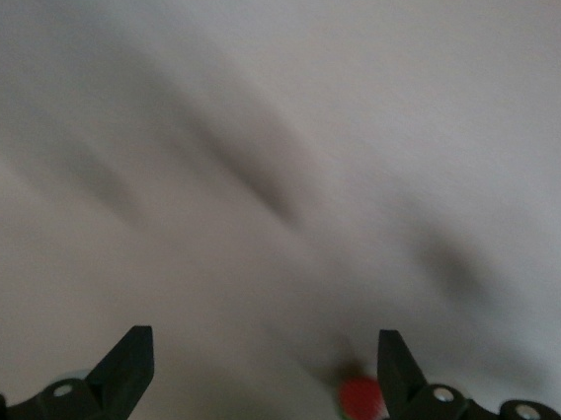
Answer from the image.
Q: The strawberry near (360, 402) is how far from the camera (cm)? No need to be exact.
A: 26 cm
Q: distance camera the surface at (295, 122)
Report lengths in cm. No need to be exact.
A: 21 cm
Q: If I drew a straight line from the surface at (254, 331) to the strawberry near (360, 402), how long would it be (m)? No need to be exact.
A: 0.09 m
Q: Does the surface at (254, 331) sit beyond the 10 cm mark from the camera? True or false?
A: True
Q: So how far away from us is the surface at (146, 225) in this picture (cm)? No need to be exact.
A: 23 cm
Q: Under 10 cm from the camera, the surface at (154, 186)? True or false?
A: False
